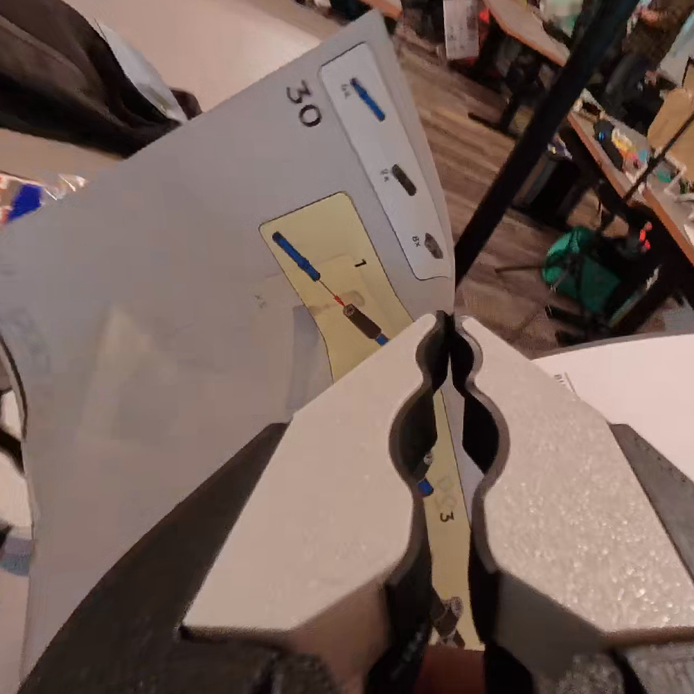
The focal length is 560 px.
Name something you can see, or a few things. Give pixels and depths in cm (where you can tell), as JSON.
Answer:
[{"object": "black pole", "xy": [593, 37]}, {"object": "loose booklet page", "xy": [190, 325], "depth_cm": 17.5}, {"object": "black backpack", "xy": [3, 43], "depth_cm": 77.2}]

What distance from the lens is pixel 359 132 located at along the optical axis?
0.146 metres

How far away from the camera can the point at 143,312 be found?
0.588 feet

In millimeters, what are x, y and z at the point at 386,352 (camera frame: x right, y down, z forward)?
(10, 1, 114)

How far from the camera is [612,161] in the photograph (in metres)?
2.314

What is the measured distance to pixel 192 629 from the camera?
6.7 centimetres

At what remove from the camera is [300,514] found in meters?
0.079

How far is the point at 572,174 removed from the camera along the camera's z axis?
3260 millimetres

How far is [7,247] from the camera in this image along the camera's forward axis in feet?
0.603

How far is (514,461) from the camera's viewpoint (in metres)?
0.083
